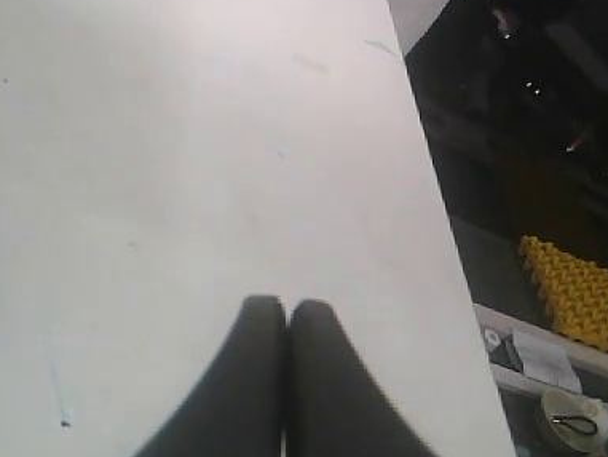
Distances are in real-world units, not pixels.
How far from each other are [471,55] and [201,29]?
206.5 centimetres

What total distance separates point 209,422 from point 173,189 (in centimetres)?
29.9

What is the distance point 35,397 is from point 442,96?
2.153 meters

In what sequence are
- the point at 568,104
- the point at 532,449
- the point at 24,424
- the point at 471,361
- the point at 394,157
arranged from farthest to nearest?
the point at 568,104 > the point at 532,449 > the point at 394,157 > the point at 471,361 > the point at 24,424

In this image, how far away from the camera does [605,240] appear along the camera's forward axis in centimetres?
235.6

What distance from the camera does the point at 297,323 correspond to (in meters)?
0.108

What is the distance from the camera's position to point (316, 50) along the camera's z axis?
54.9 centimetres

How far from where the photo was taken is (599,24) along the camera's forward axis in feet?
7.698

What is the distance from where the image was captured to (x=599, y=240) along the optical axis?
2329 millimetres

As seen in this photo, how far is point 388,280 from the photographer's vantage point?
1.371 ft

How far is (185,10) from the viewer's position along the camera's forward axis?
490 millimetres

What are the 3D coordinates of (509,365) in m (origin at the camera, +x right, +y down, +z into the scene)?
(0.424, 0.278, 1.676)

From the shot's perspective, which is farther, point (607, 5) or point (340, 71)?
point (607, 5)

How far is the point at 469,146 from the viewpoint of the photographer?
230.0 centimetres

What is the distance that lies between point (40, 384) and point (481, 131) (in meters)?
2.178

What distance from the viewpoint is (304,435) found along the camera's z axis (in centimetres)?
8.5

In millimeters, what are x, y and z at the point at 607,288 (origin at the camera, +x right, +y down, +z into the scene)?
(789, 152, 2105)

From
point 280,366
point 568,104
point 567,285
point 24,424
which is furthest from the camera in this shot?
point 568,104

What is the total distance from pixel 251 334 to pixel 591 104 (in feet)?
8.442

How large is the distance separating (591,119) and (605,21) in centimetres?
31.9

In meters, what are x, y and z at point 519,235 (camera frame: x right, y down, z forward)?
(0.573, 0.017, 2.123)

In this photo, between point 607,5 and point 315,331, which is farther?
point 607,5

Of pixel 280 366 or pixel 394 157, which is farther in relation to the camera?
pixel 394 157
